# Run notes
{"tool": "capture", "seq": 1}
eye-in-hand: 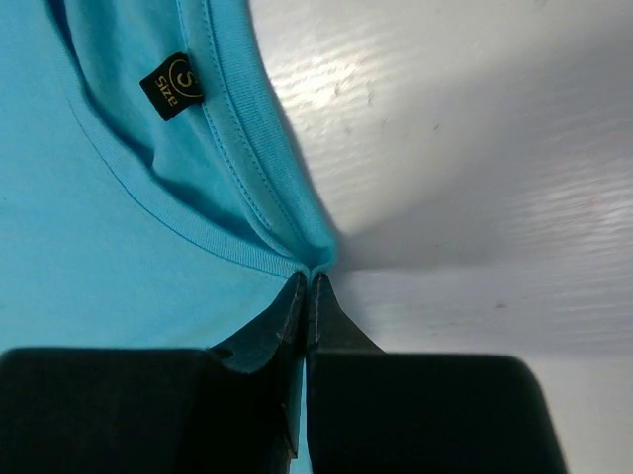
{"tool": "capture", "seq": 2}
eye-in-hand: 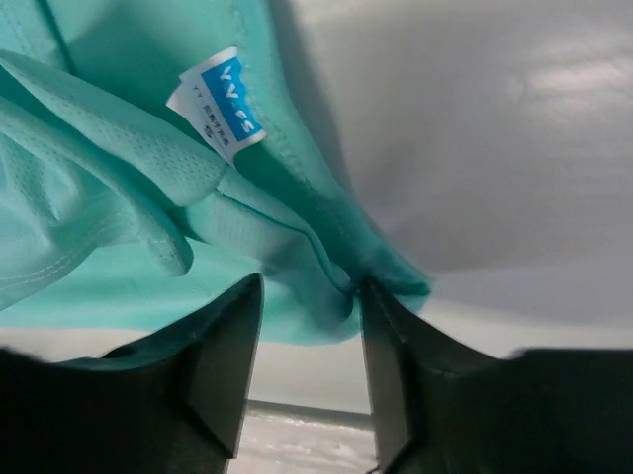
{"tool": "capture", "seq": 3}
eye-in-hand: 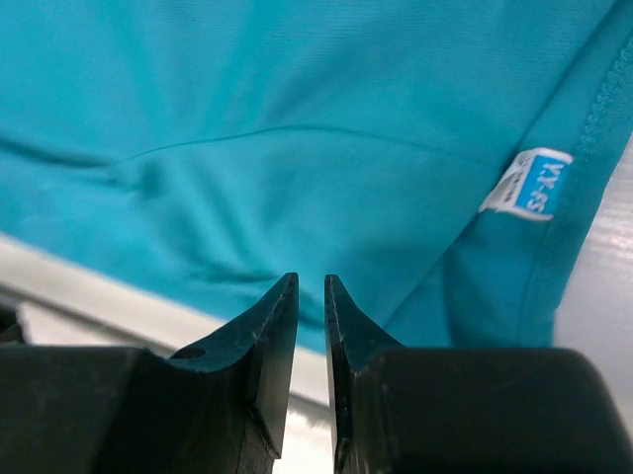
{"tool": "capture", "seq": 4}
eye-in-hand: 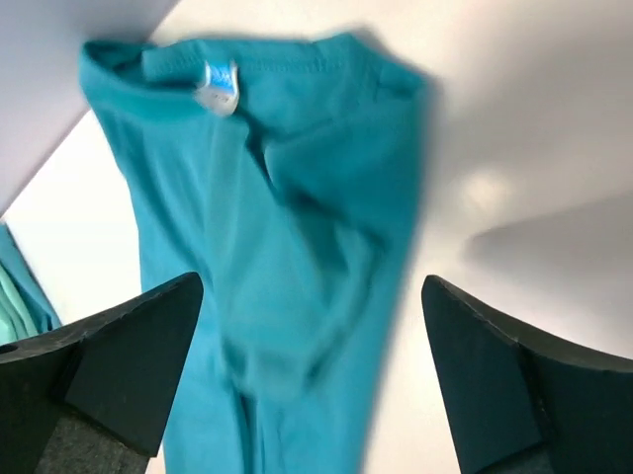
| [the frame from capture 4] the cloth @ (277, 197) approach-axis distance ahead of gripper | 5.4 cm. |
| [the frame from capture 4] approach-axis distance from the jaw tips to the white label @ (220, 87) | 11.0 cm. |
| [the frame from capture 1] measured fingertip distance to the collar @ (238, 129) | 6.2 cm. |
